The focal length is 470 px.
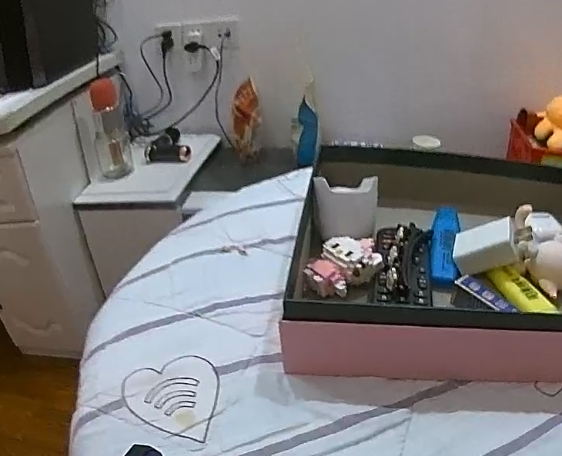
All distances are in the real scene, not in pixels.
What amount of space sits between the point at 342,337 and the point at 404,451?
7.6cm

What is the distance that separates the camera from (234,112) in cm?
127.4

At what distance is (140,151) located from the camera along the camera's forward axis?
1331 millimetres

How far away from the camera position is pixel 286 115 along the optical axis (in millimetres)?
1349

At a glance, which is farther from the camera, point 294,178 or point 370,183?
point 294,178

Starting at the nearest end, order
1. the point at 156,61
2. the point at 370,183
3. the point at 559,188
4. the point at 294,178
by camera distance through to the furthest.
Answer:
the point at 370,183
the point at 559,188
the point at 294,178
the point at 156,61

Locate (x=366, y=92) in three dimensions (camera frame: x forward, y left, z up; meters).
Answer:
(1.277, -0.226, 0.383)

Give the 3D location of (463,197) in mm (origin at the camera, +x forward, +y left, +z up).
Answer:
(453, -181, 35)

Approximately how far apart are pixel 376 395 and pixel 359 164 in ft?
0.822

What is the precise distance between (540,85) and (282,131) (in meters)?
0.750

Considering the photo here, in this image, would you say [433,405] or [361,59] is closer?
[433,405]

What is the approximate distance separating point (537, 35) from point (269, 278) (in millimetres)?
1145

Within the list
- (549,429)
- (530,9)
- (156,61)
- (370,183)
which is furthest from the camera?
(156,61)

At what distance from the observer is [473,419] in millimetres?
251

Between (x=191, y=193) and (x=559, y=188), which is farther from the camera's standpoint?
(x=191, y=193)

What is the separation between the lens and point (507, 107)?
1.210 meters

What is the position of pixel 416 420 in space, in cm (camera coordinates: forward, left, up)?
(25.5, -7.9, -11.3)

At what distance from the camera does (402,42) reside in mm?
1187

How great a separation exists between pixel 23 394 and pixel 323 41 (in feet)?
4.207

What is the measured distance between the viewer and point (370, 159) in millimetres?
456

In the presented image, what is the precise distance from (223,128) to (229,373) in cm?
118.4

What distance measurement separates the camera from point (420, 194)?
460mm

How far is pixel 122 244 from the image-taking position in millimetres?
1193
